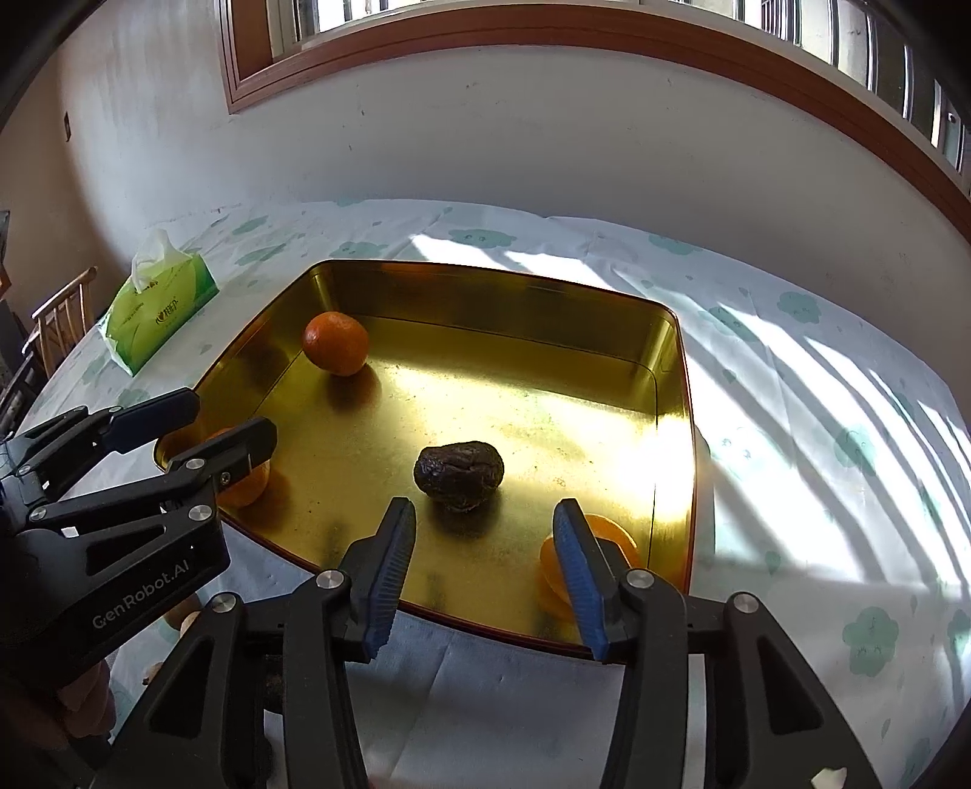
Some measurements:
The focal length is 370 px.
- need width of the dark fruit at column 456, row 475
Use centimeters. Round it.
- Approx. 4 centimeters.
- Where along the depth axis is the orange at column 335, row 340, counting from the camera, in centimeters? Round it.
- Approx. 20 centimeters.
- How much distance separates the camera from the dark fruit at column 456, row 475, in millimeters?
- Approx. 150 millimeters.
